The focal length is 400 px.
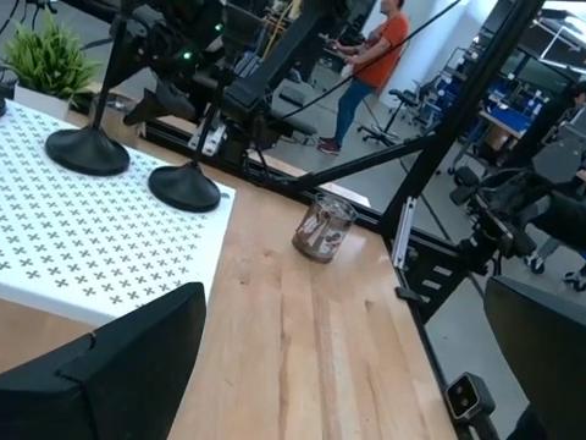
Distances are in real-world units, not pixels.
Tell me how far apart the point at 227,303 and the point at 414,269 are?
1.752 feet

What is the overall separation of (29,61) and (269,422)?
1.831 feet

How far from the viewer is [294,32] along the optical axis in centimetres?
69.6

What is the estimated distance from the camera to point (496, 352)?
224.6 centimetres

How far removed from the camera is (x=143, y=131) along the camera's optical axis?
74.2 centimetres

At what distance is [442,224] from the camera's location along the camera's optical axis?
12.029 ft

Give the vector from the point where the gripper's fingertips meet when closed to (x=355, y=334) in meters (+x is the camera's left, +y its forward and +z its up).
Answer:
(-0.072, 0.428, -0.136)

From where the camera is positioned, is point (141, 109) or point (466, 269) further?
point (466, 269)

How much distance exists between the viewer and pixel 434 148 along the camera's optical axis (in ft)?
2.497

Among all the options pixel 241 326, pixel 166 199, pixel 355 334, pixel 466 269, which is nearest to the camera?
pixel 166 199

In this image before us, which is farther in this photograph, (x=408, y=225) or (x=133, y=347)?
(x=408, y=225)

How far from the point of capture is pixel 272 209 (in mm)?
733

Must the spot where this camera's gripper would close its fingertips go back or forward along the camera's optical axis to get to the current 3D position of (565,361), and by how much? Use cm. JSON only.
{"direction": "back", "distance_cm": 3.4}

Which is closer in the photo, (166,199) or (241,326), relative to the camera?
(166,199)

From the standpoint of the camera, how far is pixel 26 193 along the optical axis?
0.288 metres

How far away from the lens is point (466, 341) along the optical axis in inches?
87.28

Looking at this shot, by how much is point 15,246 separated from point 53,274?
0.031m

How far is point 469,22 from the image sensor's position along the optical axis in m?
4.336

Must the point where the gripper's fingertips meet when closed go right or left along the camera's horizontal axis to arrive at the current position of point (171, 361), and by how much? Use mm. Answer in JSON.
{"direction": "left", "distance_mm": 40}

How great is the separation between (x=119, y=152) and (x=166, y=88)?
0.705 ft

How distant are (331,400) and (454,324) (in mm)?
2148

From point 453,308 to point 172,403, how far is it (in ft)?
8.709

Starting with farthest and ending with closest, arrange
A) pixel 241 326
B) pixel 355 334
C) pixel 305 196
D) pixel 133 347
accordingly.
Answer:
pixel 305 196 > pixel 355 334 > pixel 241 326 > pixel 133 347

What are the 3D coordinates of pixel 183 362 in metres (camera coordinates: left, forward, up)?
(0.026, 0.093, -0.033)

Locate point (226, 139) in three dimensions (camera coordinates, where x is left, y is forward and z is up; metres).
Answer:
(0.128, 0.770, 0.154)

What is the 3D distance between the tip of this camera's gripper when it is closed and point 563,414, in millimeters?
55

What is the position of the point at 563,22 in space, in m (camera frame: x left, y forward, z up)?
(-2.983, 4.244, 2.176)
